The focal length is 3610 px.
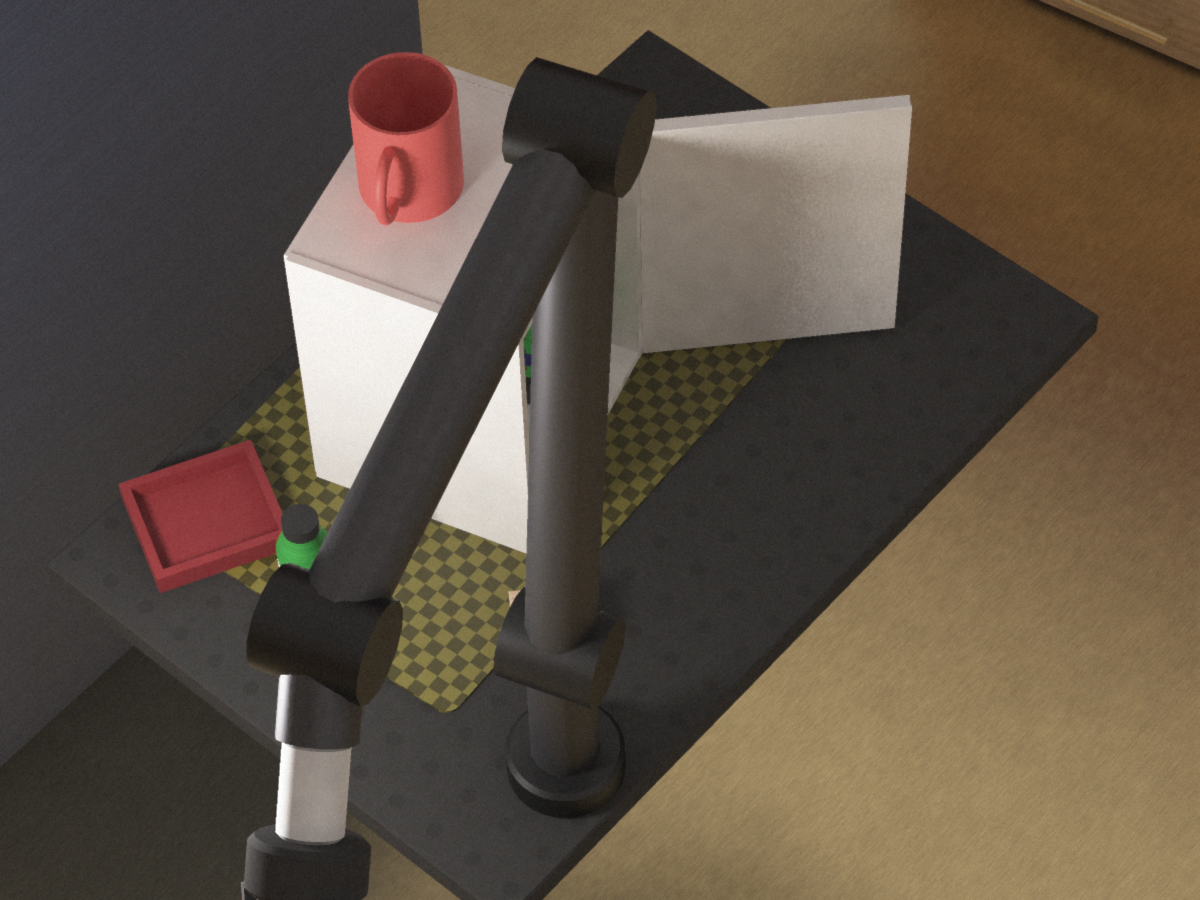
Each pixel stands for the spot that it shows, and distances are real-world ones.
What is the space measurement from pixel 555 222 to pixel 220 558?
0.759m

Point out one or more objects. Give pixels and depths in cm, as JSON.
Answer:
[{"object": "tray", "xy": [204, 515], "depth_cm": 302.5}]

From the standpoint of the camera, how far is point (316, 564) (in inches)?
91.75

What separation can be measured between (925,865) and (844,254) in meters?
0.918

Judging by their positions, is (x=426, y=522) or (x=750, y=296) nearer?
(x=426, y=522)

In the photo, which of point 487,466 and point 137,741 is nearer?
point 487,466

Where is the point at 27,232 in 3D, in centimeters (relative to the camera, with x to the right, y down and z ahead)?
(-52.2, -19.8, 329.7)

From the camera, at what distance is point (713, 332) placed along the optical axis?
310.0 cm

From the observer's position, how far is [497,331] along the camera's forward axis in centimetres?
231.6

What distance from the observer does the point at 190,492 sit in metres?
3.038

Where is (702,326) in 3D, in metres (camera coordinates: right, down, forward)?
(0.088, -0.106, 3.092)

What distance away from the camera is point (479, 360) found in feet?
7.594

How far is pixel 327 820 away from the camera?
7.680 ft

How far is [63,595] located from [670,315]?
0.924m

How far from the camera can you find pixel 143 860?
3741 millimetres

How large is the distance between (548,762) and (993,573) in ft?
3.928

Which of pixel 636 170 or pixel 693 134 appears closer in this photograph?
pixel 636 170

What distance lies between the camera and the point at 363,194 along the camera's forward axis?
283.1cm
